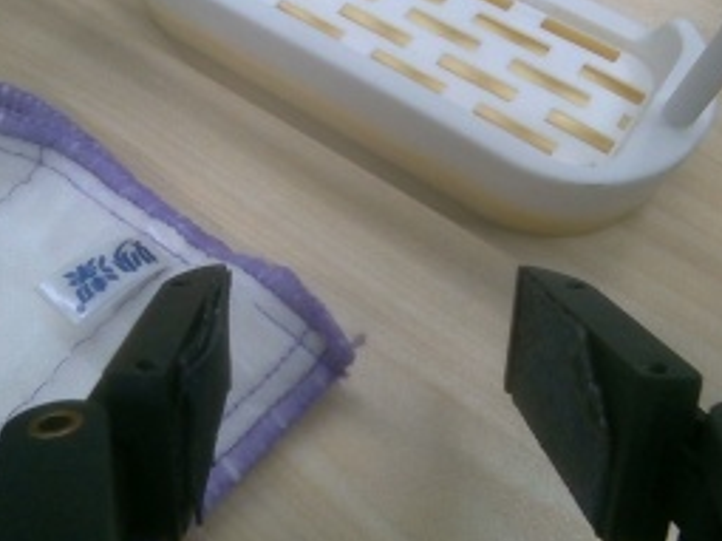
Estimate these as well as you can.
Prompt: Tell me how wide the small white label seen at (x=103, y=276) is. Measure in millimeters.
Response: 14

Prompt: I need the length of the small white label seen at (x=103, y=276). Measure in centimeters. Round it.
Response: 3

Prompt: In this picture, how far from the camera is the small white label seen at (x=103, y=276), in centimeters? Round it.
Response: 14

